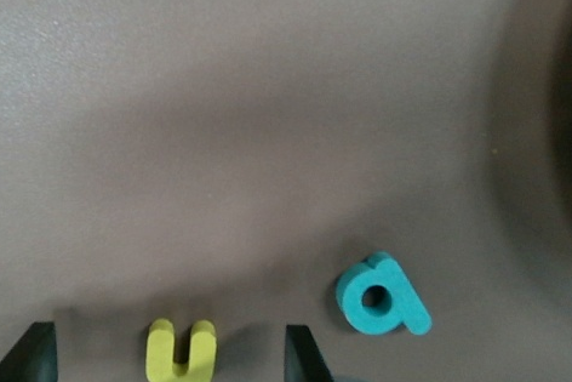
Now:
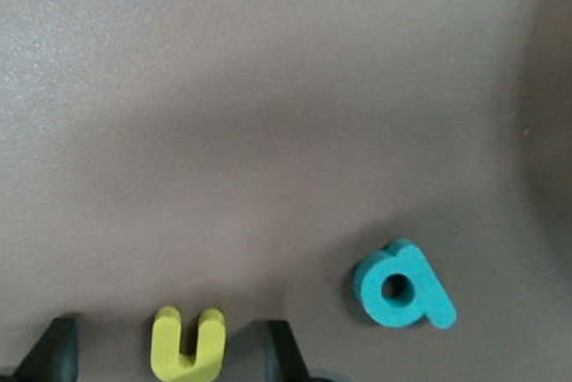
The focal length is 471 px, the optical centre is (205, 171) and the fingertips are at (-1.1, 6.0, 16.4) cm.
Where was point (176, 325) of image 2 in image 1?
[169, 336]
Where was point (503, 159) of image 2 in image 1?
[473, 160]
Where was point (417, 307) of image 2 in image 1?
[395, 315]
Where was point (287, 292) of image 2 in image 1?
[274, 300]
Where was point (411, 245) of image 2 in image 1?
[389, 258]
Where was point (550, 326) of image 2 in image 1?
[518, 329]
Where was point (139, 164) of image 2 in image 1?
[134, 159]
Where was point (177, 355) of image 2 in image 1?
[171, 365]
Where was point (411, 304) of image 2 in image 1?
[389, 313]
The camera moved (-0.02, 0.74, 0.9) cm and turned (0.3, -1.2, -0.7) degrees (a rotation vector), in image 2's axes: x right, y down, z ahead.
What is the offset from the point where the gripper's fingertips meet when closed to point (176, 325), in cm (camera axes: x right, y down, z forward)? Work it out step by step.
Same point in image 1: (169, 336)
Lens distortion: small
Without the rotation = (169, 336) rotated by (-0.3, 1.2, 0.7) degrees = (177, 338)
Shift in y = 338 - 325 = 13 px
Pixels from centre = 338 - 171 = 167 px
Depth = (focal length * move down - pixels from centre * move ahead) / shift = (471 * 0.74 - 167 * 0.9) / 13 = (348.54 - 150.3) / 13 = 198.24 / 13 = 15.2 cm
Right of the camera = (x - centre x) * depth / focal length = (176 - 205) * 15.2 / 471 = -0.9 cm
Down from the camera = (y - centre y) * depth / focal length = (325 - 171) * 15.2 / 471 = 5.0 cm
Offset = (right, down, depth) - fingertips = (-0.9, 5.0, 15.2) - (-1.1, 6.0, 16.4) = (0.2, -1.0, -1.2) cm
Would the fingertips close on that exact spot? maybe
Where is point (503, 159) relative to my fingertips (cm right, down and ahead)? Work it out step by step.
Same point in image 1: (473, 160)
Lens distortion: small
Without the rotation = (473, 160) rotated by (-0.3, 1.2, 0.7) degrees = (486, 166)
Shift in x = 486 - 503 = -17 px
Pixels from centre = 486 - 205 = 281 px
Depth = (focal length * move right - pixels from centre * move ahead) / shift = (471 * (-0.02) - 281 * 0.9) / (-17) = (-9.42 - 252.9) / (-17) = -262.32 / (-17) = 15.4 cm
Right of the camera ~ 9.9 cm
Down from the camera ~ -0.4 cm
Offset = (right, down, depth) - fingertips = (9.9, -0.4, 15.4) - (-1.1, 6.0, 16.4) = (11.0, -6.4, -1.0) cm
Would the fingertips close on that exact spot? no
